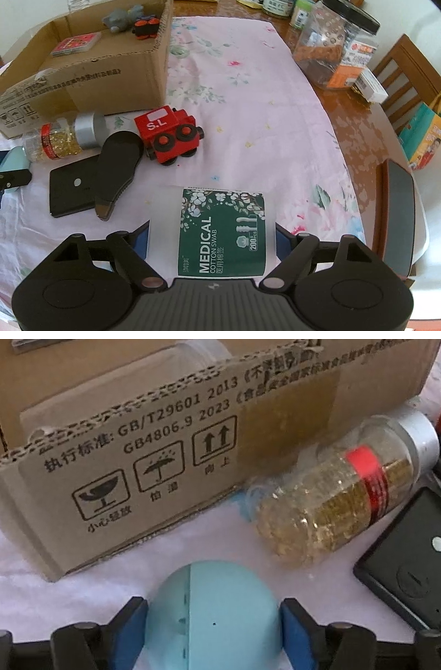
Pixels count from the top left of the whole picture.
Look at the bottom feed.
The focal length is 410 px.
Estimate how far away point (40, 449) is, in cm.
11.0
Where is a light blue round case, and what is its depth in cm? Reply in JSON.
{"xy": [214, 635], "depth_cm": 12.9}
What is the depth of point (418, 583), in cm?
16.2
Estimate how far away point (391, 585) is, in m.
0.162
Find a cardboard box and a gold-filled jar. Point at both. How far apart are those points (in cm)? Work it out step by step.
Cardboard box: pixel (220, 449), depth ≈ 16.1 cm
Gold-filled jar: pixel (346, 492), depth ≈ 15.1 cm
Difference in the image plane ≈ 5.1 cm
Depth difference = 16.1 - 15.1 = 1.0 cm
Total distance = sqrt(difference in the image plane^2 + depth difference^2) = sqrt(5.1^2 + 1.0^2) = 5.2 cm
